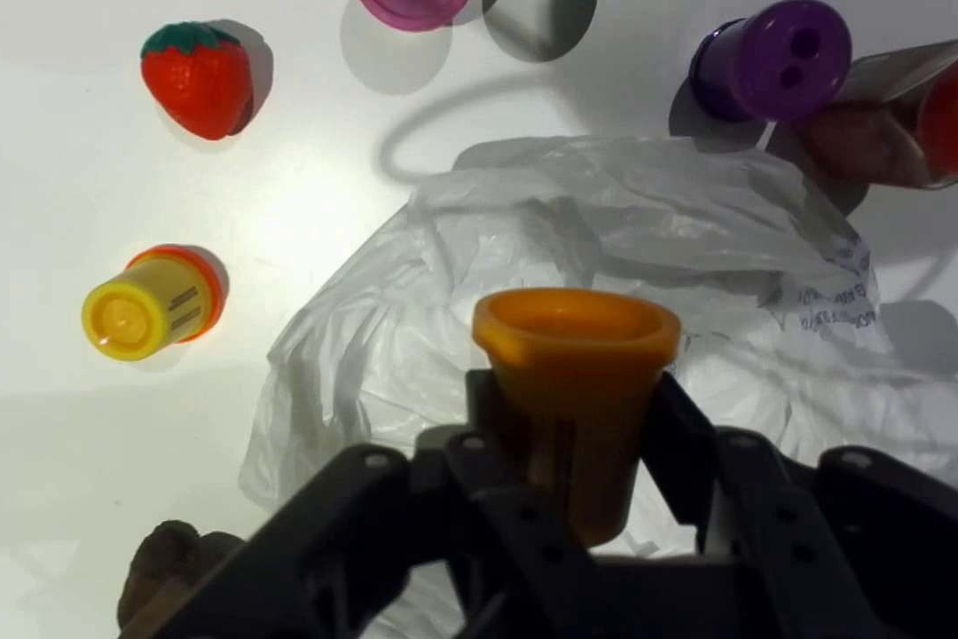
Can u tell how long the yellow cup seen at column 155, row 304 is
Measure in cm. 6.7 cm
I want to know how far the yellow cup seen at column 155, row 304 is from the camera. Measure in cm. 28.7 cm
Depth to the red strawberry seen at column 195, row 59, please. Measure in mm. 270 mm
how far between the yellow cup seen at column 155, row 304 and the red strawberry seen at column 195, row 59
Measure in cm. 10.6 cm
